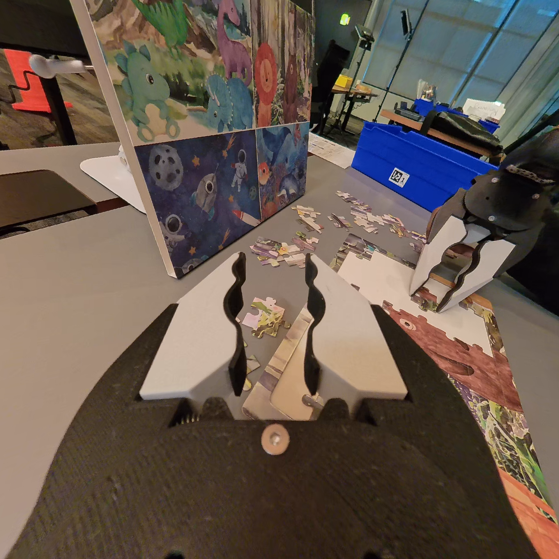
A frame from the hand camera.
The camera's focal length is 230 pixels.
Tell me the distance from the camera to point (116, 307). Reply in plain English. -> The distance between the camera and point (116, 307) comes out to 7.4 inches.
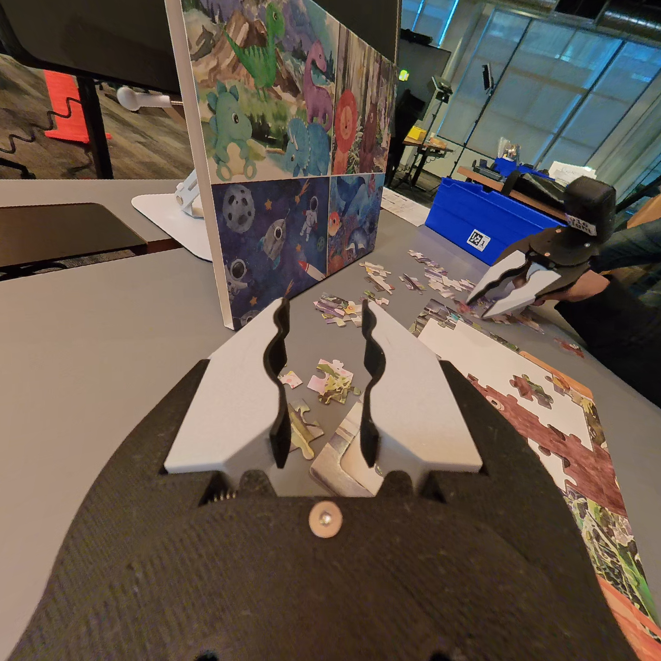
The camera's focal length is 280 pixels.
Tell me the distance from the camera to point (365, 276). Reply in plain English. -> The distance between the camera and point (365, 276) comes out to 15.0 inches.
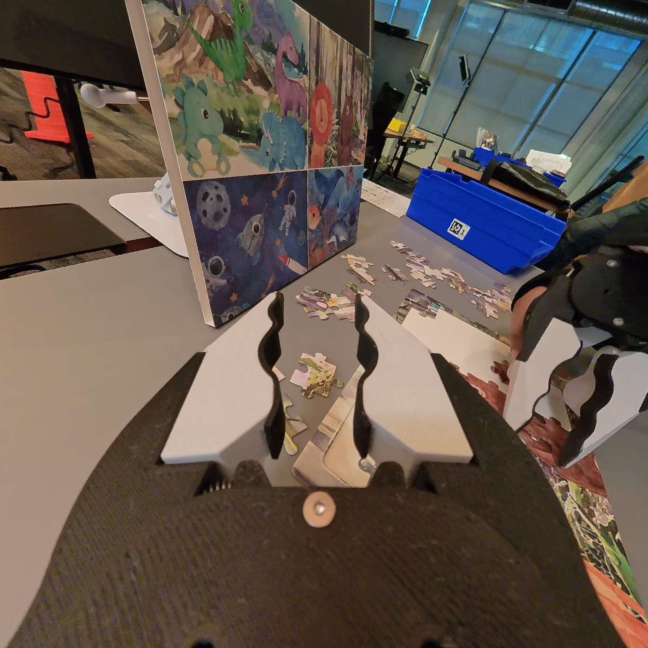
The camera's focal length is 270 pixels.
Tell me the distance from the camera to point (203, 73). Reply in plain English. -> The distance between the camera and point (203, 73) comes out to 6.3 inches.
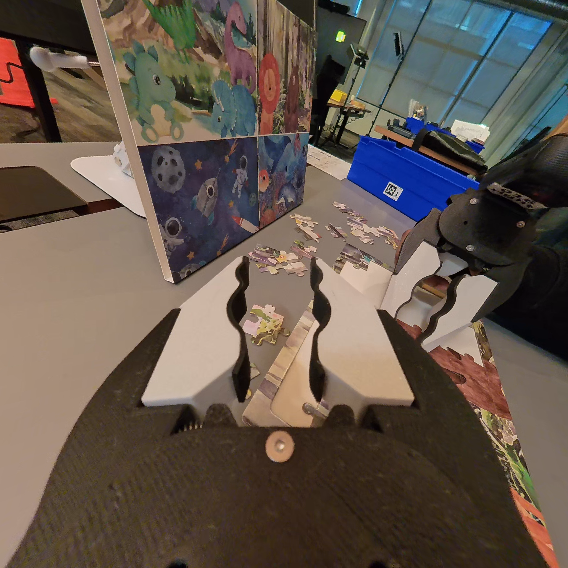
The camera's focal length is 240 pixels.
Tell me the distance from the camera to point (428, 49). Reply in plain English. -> The distance between the camera and point (428, 49) comes out to 179.2 inches.
